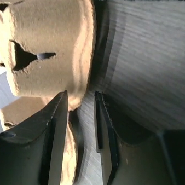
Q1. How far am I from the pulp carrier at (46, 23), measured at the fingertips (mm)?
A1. approx. 56 mm

